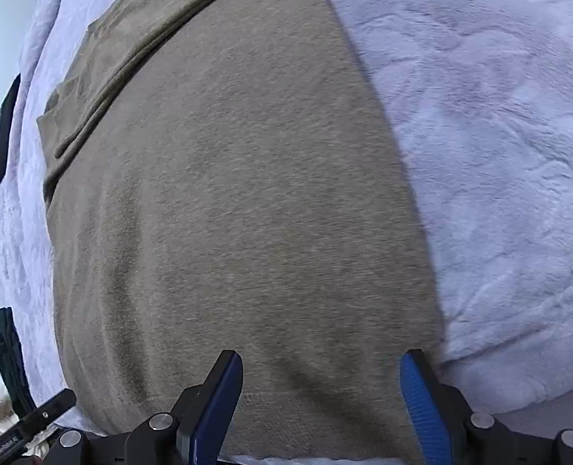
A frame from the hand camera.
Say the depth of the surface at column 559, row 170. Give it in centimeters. The range from the camera to the surface at column 559, row 170 is 9.0 centimeters.
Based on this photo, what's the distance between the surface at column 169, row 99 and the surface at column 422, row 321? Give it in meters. The Euclidean distance from the surface at column 169, row 99 to the surface at column 422, row 321 measures 0.214 meters.
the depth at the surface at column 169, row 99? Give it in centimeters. The range from the camera to the surface at column 169, row 99 is 21.3 centimeters.
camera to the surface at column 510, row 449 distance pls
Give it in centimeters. Measured from the camera, the surface at column 510, row 449 is 4.9 centimeters away.
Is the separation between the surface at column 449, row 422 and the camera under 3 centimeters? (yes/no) no
